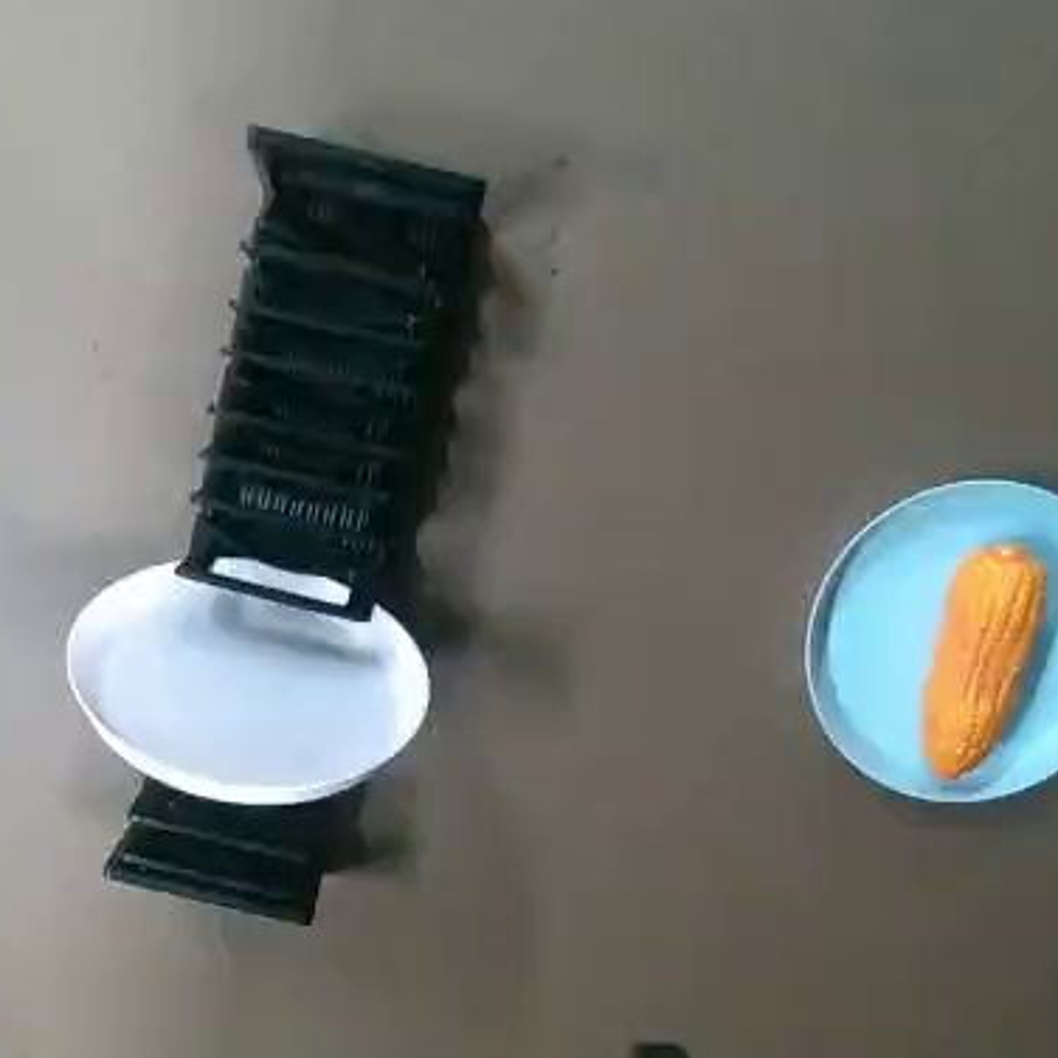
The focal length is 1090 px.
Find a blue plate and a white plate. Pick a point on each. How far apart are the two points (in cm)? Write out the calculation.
Blue plate: pixel (873, 617), depth ≈ 62.6 cm
White plate: pixel (249, 702), depth ≈ 56.7 cm
Gap across the image ≈ 35.6 cm
Depth gap = 62.6 - 56.7 = 5.9 cm
Distance = √(gap across the image² + depth gap²) = √(35.6² + 5.9²) = 36.1 cm
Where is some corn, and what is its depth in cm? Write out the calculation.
Pixel: (980, 651)
Opposite edges: (951, 777), (1009, 544)
Size in pixels = √((1009 - 951)² + (777 - 544)²) = 240 px
True size ≈ 13.2 cm
Distance from the camera = focal length × true size / size in pixels = 1090 × 13.2 / 240 = 60.0 cm
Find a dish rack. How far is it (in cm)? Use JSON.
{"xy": [355, 308], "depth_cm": 57.8}
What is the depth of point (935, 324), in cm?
59.5
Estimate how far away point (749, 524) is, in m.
0.621
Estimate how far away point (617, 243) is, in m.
0.595
